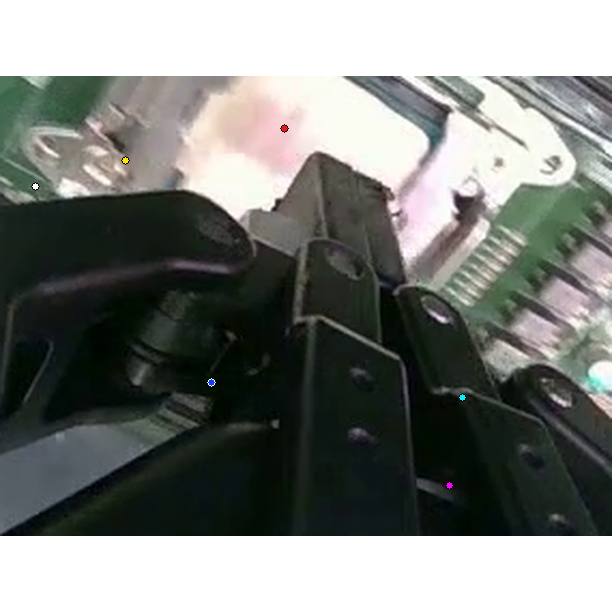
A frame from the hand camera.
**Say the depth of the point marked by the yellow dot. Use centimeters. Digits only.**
17.9

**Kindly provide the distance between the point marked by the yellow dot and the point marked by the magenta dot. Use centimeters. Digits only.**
11.0

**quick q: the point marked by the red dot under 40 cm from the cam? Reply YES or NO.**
YES

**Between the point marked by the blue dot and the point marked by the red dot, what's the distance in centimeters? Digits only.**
7.6

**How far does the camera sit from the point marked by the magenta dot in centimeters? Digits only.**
9.8

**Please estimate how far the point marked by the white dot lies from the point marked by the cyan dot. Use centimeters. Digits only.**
12.3

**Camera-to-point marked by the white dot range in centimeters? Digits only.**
18.9

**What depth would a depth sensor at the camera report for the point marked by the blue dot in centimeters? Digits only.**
11.4

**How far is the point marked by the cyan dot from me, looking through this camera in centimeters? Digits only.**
10.3

